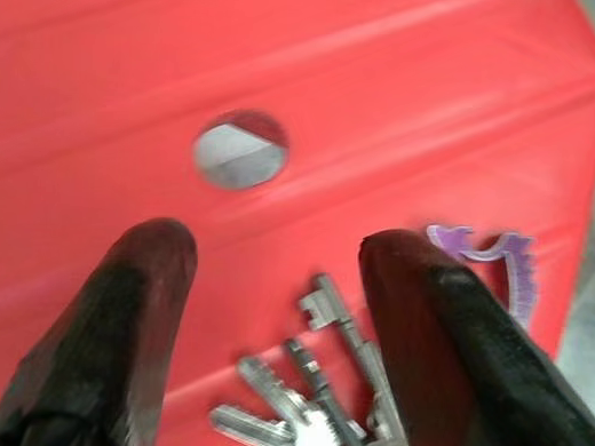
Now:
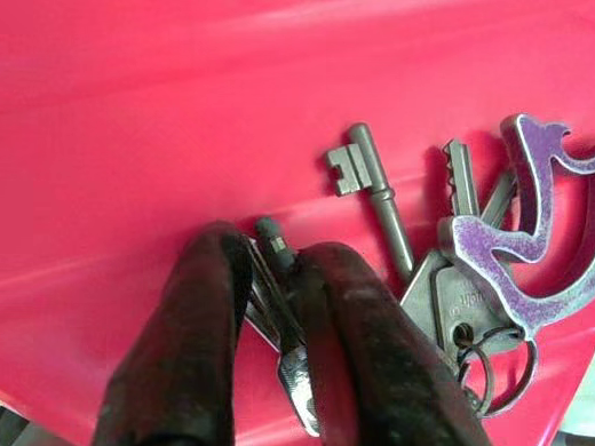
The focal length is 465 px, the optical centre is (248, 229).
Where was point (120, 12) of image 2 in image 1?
[119, 220]
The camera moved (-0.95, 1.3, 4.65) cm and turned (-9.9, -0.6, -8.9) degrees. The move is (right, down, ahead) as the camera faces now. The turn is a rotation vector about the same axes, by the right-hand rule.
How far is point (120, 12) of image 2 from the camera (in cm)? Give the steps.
In image 1: (119, 220)
Lens distortion: small
With the camera's turn undone = (119, 220) rotated by (9.9, 0.6, 8.9) degrees = (131, 119)
Parallax in y = 119 - 12 = 107 px
Pixels from centre = 119 - 229 = -110 px
Depth = (focal length * move down - pixels from centre * move ahead) / parallax = (465 * 1.3 - (-110) * 4.65) / 107 = (604.5 - (-511.5)) / 107 = 1116 / 107 = 10.4 cm
